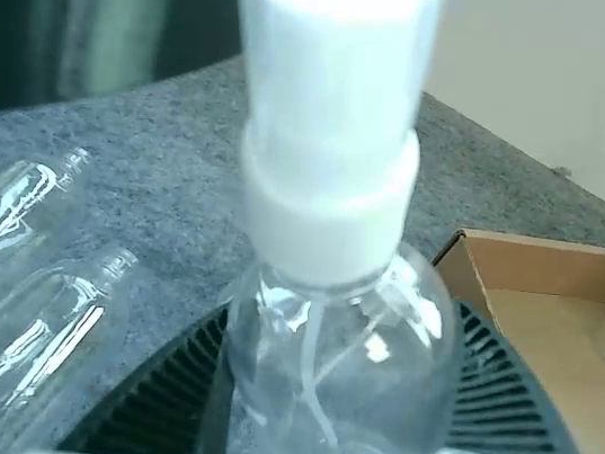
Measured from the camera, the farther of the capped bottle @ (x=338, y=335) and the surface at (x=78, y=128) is the surface at (x=78, y=128).
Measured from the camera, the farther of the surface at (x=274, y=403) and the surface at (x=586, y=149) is the surface at (x=586, y=149).
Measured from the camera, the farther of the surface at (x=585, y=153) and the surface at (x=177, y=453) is the surface at (x=585, y=153).
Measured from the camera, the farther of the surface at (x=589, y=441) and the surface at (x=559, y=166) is the surface at (x=559, y=166).
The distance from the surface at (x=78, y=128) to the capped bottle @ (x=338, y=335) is 24.3 centimetres.
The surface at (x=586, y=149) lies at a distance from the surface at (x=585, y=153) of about 0.4 centimetres.
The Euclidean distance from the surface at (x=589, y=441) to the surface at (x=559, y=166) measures 25.0 centimetres.
